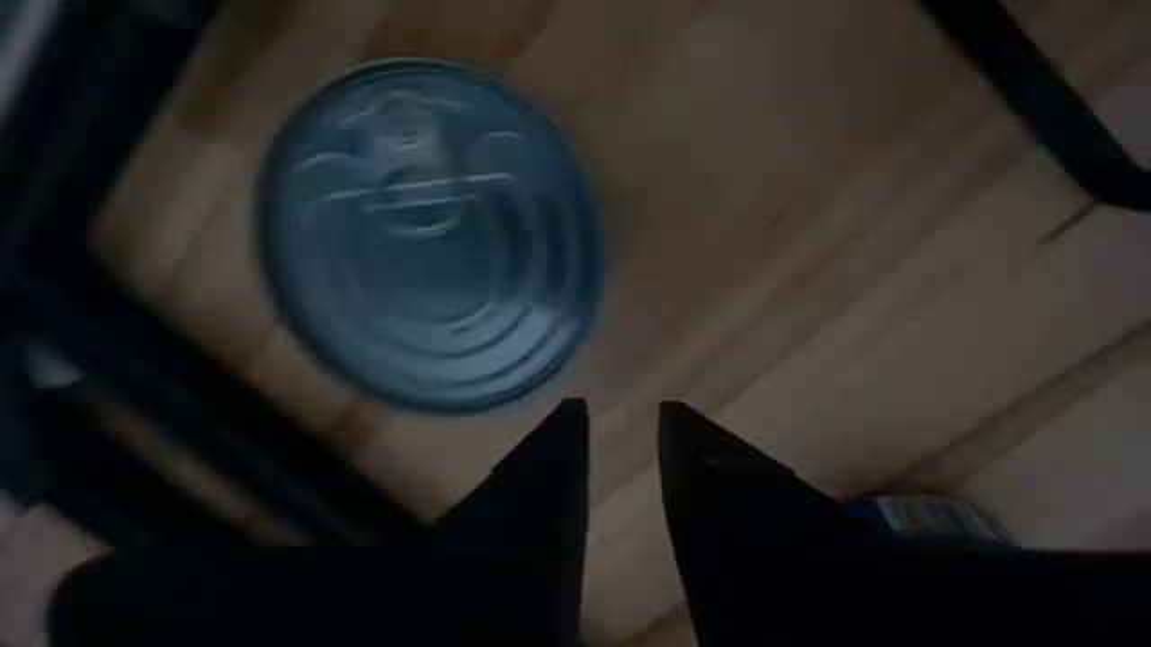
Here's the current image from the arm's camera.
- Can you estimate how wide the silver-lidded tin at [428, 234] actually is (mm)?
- 97 mm
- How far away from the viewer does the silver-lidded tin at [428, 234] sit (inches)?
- 6.3 in
